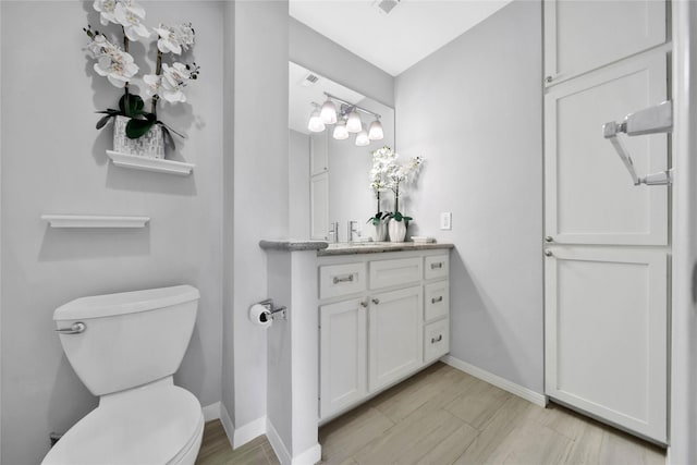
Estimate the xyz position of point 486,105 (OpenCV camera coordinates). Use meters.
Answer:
(0.93, -0.86, 1.80)

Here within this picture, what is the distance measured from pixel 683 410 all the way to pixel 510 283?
1579 mm

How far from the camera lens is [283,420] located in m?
1.20

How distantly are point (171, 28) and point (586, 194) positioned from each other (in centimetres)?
223

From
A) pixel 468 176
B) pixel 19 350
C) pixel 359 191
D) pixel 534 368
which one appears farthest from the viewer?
pixel 359 191

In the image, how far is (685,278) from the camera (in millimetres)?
280

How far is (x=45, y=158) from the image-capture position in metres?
1.07

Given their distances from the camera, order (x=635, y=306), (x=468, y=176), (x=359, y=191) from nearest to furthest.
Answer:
1. (x=635, y=306)
2. (x=468, y=176)
3. (x=359, y=191)

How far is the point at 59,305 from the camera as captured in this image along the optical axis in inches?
43.1

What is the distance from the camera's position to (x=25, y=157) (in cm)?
104

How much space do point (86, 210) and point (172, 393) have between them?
85 centimetres

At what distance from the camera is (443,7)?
171cm

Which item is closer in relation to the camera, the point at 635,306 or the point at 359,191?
the point at 635,306

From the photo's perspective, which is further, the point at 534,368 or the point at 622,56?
the point at 534,368

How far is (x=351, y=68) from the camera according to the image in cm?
210

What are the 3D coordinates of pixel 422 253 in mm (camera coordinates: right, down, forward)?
(491, 138, 1788)

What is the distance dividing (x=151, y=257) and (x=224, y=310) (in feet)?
1.43

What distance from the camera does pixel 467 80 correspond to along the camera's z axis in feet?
6.26

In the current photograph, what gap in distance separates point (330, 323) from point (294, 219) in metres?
0.77

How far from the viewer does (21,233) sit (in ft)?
3.39

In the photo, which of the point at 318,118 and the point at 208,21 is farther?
the point at 318,118

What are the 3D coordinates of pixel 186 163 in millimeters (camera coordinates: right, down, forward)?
(-780, -331, 1290)

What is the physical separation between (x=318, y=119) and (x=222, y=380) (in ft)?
5.80
